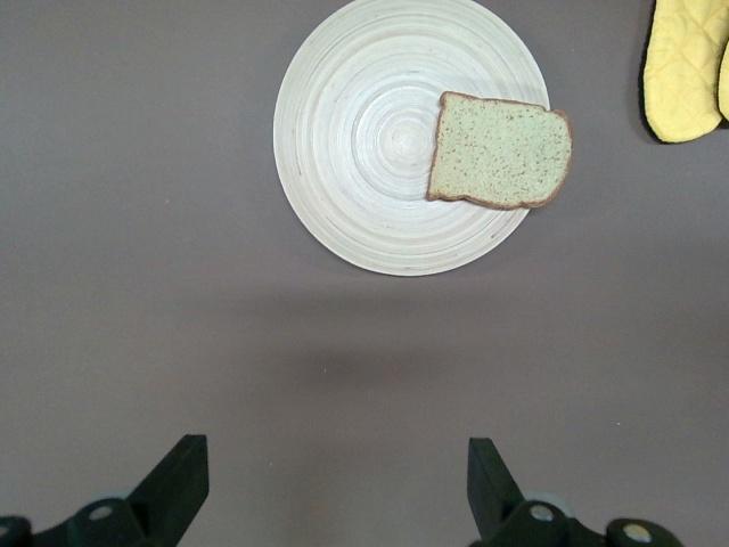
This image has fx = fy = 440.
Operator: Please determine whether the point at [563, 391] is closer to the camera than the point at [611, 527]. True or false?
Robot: False.
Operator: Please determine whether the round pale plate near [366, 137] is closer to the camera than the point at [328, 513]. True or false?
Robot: True.
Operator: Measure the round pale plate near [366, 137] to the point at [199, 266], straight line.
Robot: Roughly 25cm.
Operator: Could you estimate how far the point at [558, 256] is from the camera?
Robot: It's about 53cm away.
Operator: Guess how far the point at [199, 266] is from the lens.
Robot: That's 54cm.
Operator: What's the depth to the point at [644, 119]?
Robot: That's 51cm.
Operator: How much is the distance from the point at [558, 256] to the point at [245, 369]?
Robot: 41cm or so.
